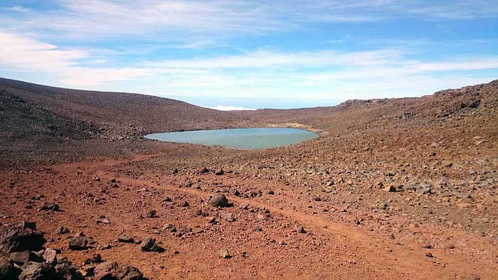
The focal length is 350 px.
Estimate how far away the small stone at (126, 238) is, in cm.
785.5
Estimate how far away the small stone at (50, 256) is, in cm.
621.9
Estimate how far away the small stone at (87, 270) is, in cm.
577.3
